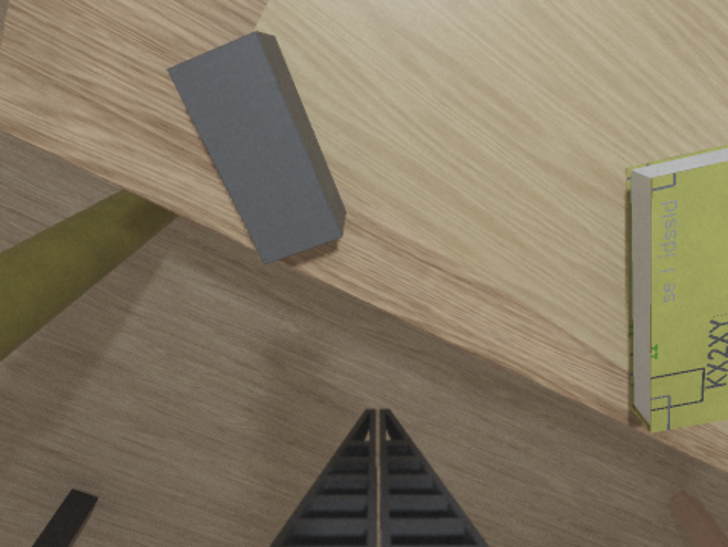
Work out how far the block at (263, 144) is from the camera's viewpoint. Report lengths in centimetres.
Estimated at 20.6 cm.
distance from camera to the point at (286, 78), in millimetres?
217 mm.
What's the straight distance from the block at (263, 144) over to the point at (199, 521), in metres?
Around 1.600 m, point to point.
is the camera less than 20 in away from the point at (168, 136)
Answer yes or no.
Yes.
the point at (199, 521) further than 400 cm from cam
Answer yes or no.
No.
